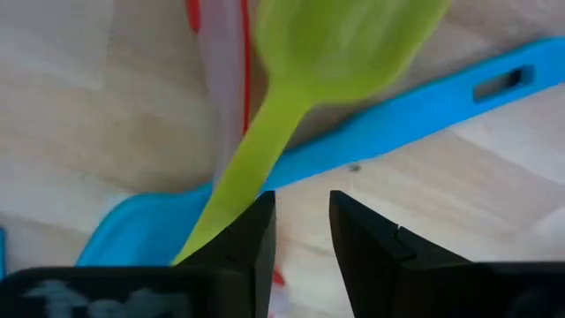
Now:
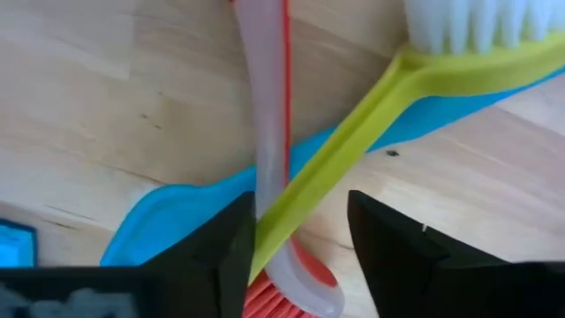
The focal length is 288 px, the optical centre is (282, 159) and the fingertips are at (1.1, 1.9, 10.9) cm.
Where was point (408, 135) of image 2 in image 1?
[368, 153]
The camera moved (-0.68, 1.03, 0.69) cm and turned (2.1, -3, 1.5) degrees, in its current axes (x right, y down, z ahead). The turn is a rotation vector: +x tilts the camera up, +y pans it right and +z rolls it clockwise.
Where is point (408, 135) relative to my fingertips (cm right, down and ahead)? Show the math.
In image 1: (368, 153)
Lens distortion: small
Without the rotation = (368, 153) rotated by (-2.1, 3, -1.5) degrees = (385, 161)
Disparity in y = 161 - 135 = 26 px
Pixels from centre = 161 - 159 = 2 px
Depth = (focal length * move down - pixels from centre * move ahead) / disparity = (288 * 1.03 - 2 * 0.69) / 26 = (296.64 - 1.38) / 26 = 295.26 / 26 = 11.4 cm
Right of the camera = (x - centre x) * depth / focal length = (408 - 282) * 11.4 / 288 = 5.0 cm
Down from the camera = (y - centre y) * depth / focal length = (135 - 159) * 11.4 / 288 = -1.0 cm
Offset = (right, down, depth) - fingertips = (5.0, -1.0, 11.4) - (1.1, 1.9, 10.9) = (3.9, -2.9, 0.5) cm
Between the fingers? no
